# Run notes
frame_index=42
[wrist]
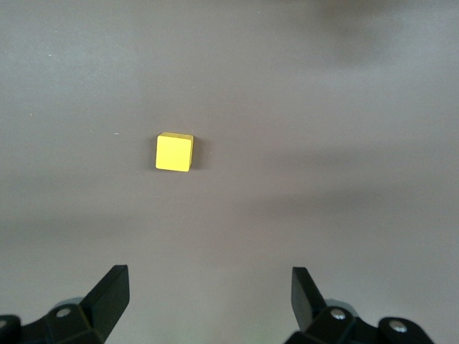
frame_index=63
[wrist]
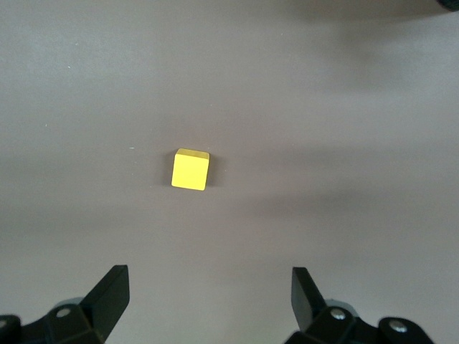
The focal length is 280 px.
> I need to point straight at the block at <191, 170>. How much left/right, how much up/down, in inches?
1.8 left / 1.4 up
